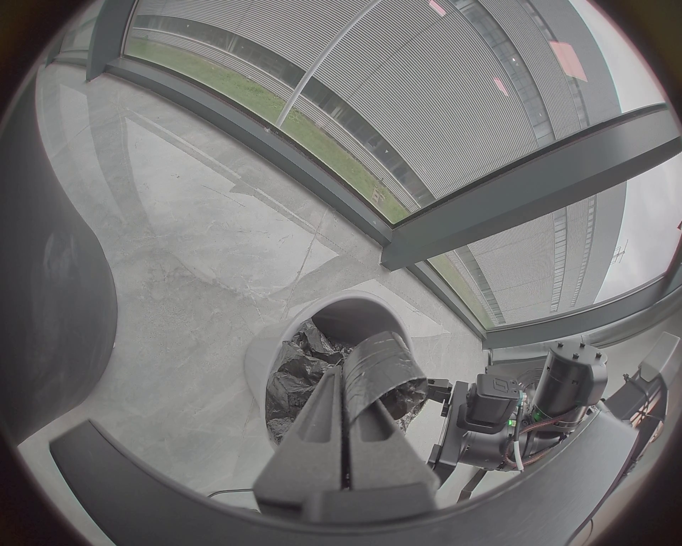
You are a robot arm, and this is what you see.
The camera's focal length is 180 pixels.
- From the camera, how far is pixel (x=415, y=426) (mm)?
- 572 millimetres
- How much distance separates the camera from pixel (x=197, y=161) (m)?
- 0.338 metres
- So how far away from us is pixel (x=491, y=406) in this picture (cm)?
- 9.5 centimetres
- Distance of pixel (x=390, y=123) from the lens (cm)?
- 38.8 centimetres
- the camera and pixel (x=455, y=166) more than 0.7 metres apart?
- No
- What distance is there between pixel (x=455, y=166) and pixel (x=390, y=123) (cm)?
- 22.3 centimetres
